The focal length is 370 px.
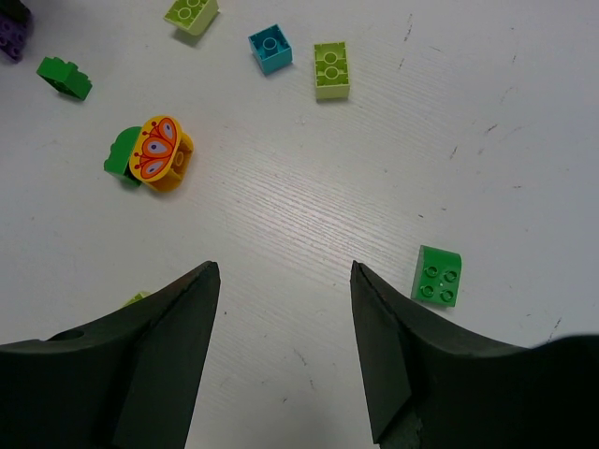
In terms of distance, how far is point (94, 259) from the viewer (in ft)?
1.101

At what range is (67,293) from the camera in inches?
13.01

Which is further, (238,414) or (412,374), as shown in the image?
(238,414)

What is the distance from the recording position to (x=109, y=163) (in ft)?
1.056

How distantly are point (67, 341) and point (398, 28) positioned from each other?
40.2 cm

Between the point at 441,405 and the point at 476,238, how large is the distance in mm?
292

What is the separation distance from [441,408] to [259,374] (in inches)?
10.58

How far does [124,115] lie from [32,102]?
4.04 inches

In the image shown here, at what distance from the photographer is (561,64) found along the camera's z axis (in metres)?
0.351

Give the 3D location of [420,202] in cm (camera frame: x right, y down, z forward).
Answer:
(10.9, -2.5, 33.0)

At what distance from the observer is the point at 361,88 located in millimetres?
357

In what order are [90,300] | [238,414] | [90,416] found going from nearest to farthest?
1. [90,416]
2. [238,414]
3. [90,300]

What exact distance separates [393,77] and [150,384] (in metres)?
0.355

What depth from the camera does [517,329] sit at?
30.3 centimetres

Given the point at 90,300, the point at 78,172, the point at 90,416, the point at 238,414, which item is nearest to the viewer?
the point at 90,416

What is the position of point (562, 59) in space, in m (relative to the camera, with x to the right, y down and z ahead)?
(0.255, -0.166, 0.352)

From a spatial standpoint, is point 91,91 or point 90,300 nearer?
point 90,300

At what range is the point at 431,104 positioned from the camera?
1.147ft

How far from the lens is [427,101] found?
35.0cm

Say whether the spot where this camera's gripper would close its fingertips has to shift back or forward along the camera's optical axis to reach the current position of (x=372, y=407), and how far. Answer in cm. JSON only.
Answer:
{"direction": "back", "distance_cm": 4.2}

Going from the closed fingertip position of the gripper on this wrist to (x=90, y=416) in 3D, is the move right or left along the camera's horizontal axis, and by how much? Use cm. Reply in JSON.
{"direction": "left", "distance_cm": 3.0}

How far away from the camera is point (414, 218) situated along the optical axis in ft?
1.074

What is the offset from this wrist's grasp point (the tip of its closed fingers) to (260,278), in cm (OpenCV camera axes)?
(-2.8, 2.6, 17.4)

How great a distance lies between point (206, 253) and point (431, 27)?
1.038ft

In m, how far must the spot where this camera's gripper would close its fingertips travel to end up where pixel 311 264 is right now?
0.176

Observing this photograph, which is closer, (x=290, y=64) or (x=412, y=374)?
(x=412, y=374)

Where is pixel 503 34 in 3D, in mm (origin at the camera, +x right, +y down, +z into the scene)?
(203, -195, 361)
